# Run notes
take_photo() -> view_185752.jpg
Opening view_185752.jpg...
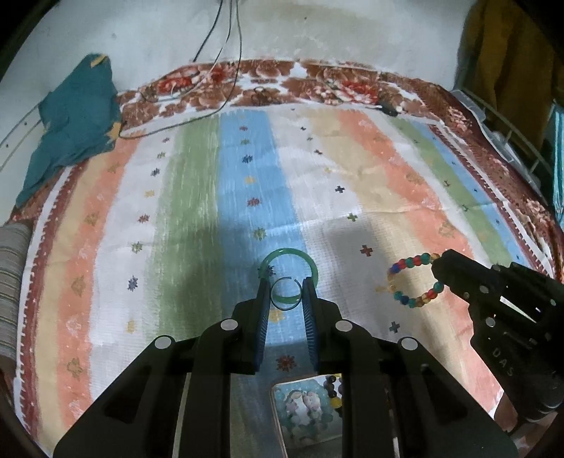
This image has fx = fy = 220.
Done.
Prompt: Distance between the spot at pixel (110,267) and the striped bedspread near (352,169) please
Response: ~45.4 centimeters

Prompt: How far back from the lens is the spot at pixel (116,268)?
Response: ~24.2 centimeters

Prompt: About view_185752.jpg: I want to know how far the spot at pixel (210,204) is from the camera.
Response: ~32.5 centimeters

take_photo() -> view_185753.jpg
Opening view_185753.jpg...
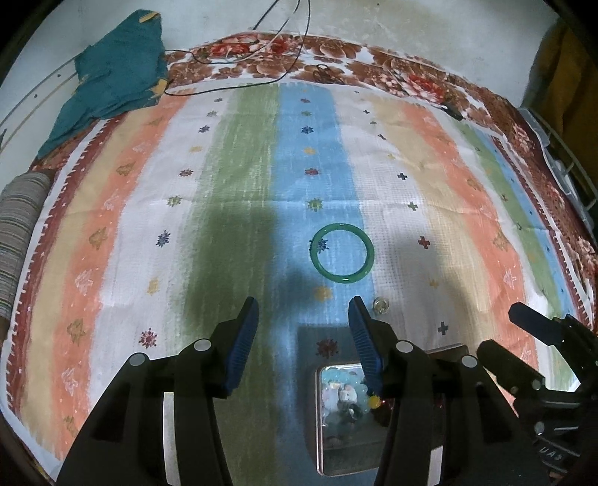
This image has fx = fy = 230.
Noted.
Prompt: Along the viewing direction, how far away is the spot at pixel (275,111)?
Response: ~39.1 centimeters

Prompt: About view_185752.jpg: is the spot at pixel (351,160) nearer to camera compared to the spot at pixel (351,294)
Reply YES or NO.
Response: NO

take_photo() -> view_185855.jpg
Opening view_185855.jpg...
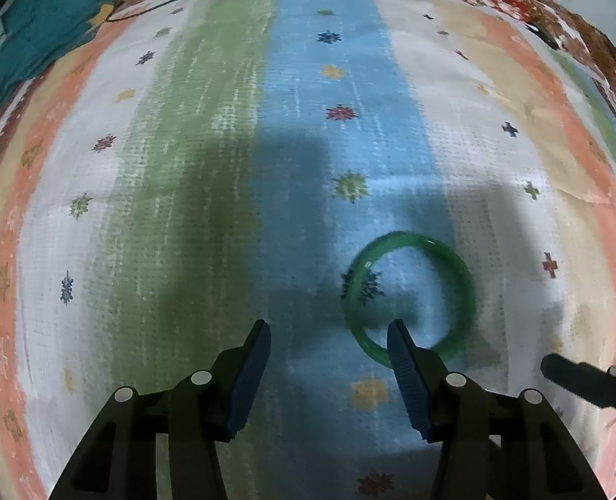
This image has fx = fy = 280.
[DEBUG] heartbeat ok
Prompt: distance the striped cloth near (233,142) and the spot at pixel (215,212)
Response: ~5.0 centimeters

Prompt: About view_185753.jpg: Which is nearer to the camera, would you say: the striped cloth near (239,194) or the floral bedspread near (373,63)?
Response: the striped cloth

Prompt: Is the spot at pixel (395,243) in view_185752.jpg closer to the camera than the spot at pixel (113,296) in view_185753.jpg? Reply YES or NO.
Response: NO

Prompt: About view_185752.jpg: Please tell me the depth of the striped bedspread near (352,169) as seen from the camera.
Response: ~39.4 centimeters

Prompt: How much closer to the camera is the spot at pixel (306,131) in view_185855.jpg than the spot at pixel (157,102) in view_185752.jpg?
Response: 36.0 centimeters

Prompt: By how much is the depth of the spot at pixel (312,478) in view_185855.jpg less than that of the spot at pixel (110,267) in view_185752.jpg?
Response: 13.4 centimeters

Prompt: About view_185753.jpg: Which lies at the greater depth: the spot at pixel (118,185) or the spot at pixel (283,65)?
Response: the spot at pixel (283,65)

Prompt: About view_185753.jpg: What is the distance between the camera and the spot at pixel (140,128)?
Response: ~35.1 centimeters

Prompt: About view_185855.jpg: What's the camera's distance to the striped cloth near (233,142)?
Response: ~16.5 centimeters

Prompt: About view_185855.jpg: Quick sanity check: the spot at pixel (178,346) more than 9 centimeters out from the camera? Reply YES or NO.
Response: YES

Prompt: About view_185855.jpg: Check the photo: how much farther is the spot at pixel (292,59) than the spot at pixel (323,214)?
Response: ~4.0 centimeters

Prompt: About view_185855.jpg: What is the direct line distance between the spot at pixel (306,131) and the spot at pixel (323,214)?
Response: ~6.0 centimeters

